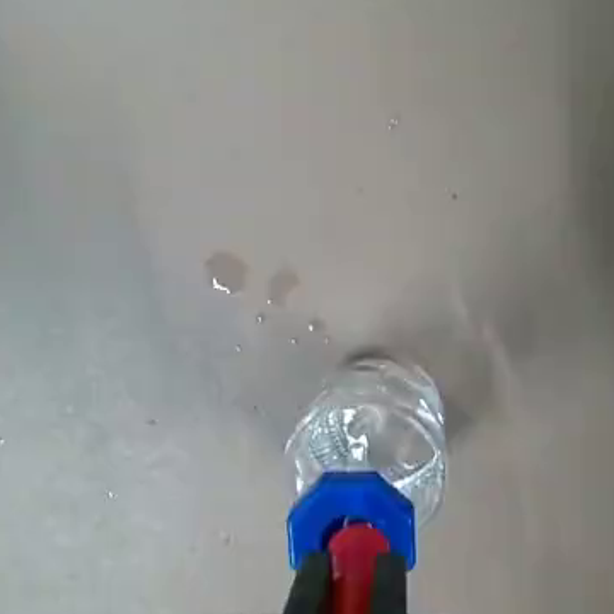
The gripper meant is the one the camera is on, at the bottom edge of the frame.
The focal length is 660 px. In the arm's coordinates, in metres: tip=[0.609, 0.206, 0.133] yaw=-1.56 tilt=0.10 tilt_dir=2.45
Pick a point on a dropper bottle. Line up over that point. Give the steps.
Dropper bottle: pixel (367, 432)
Where the gripper would land: (392, 426)
Error right in the image ≈ -0.004 m
Error up in the image ≈ 0.019 m
Image right, in the arm's axes = (cos(yaw), sin(yaw)) = (cos(-1.56), sin(-1.56)) = (0.011, -1.000)
Image up, in the arm's axes = (-sin(yaw), cos(yaw)) = (1.000, 0.011)
Move = error right × image right + error up × image up = -0.004 × (0.011, -1.000) + 0.019 × (1.000, 0.011) = (0.019, 0.004) m
Target = tip + move = (0.609, 0.206) + (0.019, 0.004) = (0.628, 0.210) m
Distance to move = √(0.019² + 0.004²) = 0.019 m
Lined up already (within 0.02 m)? 0.019 < 0.02, so yes
